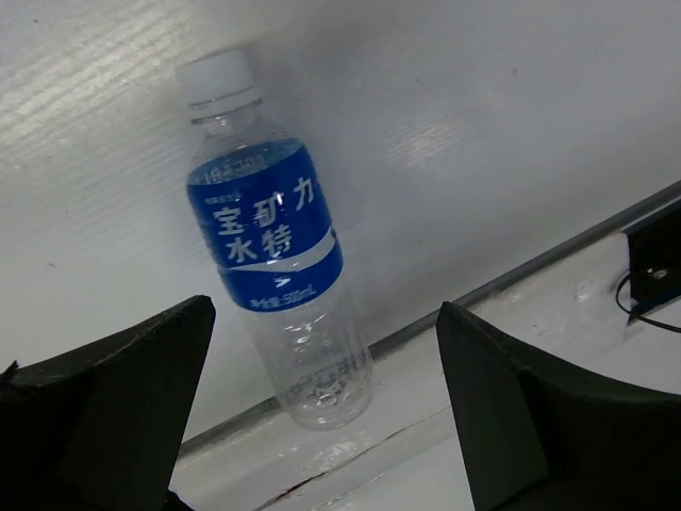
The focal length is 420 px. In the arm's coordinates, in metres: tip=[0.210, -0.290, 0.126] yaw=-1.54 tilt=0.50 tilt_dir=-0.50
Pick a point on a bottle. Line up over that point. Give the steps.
Bottle: at (253, 191)
Spot straight below the gripper: (299, 251)
Gap right in the picture ~ -0.018 m
Gap up in the picture ~ 0.030 m
Picture right, in the arm's axes = (cos(yaw), sin(yaw)) = (cos(-1.54), sin(-1.54)) = (0.031, -1.000)
Picture up, in the arm's axes = (-sin(yaw), cos(yaw)) = (1.000, 0.031)
Move = gap right * picture right + gap up * picture up = -0.018 * (0.031, -1.000) + 0.030 * (1.000, 0.031) = (0.029, 0.019) m
Goal = tip + move = (0.210, -0.290) + (0.029, 0.019) = (0.239, -0.271) m
Length of the move = sqrt(0.029**2 + 0.019**2) = 0.035 m
Already lined up (within 0.02 m)? 0.035 >= 0.02, so no
